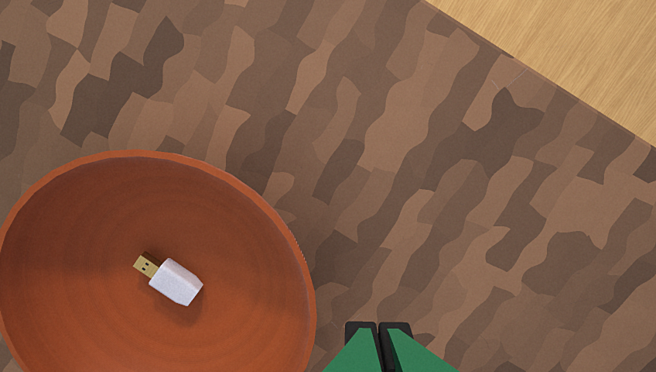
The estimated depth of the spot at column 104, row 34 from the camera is 20.3 centimeters.
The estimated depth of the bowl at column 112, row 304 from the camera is 23.4 centimeters.
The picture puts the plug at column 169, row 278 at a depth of 21.8 centimeters.
